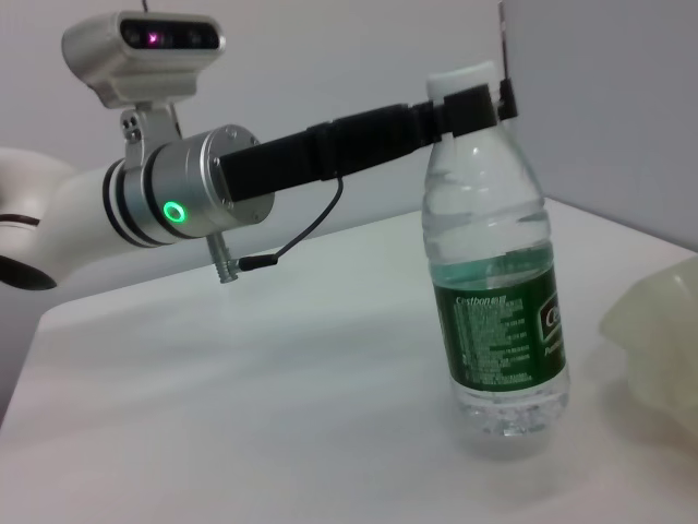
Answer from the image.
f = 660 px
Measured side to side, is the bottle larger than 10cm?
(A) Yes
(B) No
B

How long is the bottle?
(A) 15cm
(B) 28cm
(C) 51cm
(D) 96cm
A

